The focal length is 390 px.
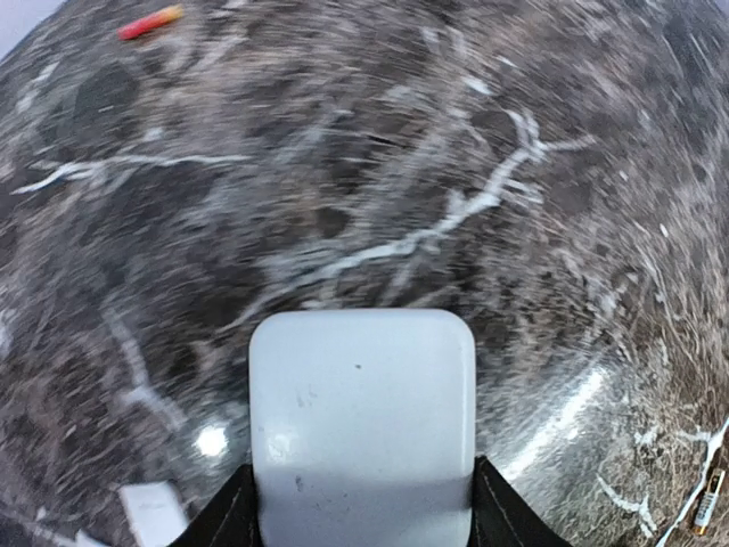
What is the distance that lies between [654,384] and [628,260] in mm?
70

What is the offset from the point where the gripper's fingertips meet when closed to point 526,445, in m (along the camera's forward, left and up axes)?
(0.068, -0.079, -0.026)

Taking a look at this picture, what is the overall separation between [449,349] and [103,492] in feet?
0.641

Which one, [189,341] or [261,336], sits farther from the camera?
[189,341]

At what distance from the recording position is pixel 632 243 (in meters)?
0.178

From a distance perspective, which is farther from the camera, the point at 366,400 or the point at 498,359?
the point at 498,359

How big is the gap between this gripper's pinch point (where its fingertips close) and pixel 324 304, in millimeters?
91

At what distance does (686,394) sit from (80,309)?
0.342 meters

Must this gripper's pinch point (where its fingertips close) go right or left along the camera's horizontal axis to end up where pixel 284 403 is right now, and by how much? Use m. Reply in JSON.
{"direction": "left", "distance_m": 0.019}

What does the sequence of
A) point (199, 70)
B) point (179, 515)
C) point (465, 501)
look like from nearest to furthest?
point (465, 501)
point (179, 515)
point (199, 70)

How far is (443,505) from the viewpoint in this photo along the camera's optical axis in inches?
3.18

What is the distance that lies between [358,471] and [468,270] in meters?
0.116

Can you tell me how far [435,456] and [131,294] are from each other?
162mm

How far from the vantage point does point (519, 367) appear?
6.58 inches

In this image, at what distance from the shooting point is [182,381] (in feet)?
0.545

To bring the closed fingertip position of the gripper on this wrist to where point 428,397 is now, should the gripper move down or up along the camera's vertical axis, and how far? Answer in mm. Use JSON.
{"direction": "up", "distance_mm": 26}

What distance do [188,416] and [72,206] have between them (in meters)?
0.137

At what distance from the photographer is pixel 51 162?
188mm

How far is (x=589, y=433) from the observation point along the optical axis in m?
0.160

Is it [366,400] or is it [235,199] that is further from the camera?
[235,199]

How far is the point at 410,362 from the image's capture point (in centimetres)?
8.7

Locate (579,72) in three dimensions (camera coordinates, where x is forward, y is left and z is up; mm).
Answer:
(198, -143, 129)

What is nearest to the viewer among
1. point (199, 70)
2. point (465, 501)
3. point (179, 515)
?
point (465, 501)

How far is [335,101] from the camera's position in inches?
7.53

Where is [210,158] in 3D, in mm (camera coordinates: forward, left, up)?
(186, 74, 59)

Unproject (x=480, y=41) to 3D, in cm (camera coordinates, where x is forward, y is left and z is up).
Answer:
(20.0, -7.6, 14.1)

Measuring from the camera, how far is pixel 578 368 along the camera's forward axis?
0.546ft
